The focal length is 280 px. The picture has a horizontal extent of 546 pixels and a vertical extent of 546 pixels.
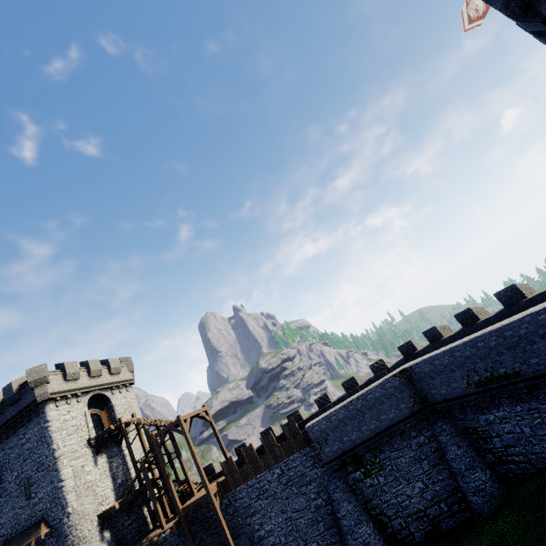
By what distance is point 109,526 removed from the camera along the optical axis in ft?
75.9

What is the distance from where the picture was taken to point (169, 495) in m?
24.1

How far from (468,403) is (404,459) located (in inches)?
233

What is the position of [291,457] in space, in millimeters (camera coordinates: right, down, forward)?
(1421, 13775, 20829)

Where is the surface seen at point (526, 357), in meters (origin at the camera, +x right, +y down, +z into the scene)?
(12.13, 4.08, 13.40)

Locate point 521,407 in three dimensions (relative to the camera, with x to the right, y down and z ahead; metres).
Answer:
(12.94, 6.99, 14.51)

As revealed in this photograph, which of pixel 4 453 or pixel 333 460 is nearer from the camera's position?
pixel 333 460

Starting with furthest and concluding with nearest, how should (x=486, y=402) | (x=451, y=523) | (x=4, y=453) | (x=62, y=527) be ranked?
(x=4, y=453) → (x=62, y=527) → (x=451, y=523) → (x=486, y=402)

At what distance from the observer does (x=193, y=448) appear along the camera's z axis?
2221cm

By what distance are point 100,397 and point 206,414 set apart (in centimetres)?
1291

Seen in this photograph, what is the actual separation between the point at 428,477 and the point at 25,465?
3219cm

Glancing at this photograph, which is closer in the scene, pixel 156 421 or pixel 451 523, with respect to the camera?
pixel 451 523

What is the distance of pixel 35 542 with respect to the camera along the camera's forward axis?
72.7 ft

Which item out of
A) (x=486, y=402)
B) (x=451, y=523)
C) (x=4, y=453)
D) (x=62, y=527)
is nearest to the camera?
(x=486, y=402)

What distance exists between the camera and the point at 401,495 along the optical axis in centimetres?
1821

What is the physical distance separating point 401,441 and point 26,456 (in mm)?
30841

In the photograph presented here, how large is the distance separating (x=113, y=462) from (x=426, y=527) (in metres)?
26.6

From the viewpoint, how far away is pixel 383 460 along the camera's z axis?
18946 mm

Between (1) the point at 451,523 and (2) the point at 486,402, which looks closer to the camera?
(2) the point at 486,402

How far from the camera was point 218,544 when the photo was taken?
21.0 m

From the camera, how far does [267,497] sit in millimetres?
20780

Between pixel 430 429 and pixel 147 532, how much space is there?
85.7ft

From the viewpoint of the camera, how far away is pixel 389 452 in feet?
62.1
